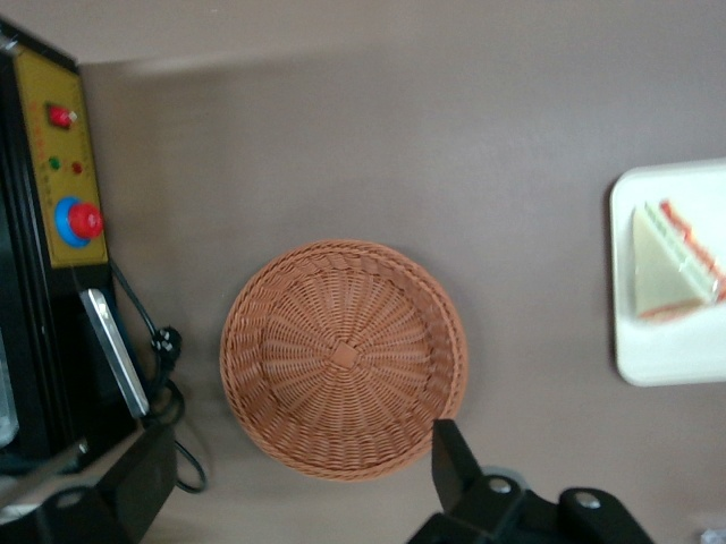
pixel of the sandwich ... (675,268)
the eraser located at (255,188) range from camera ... No eraser in this image
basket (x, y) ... (343,357)
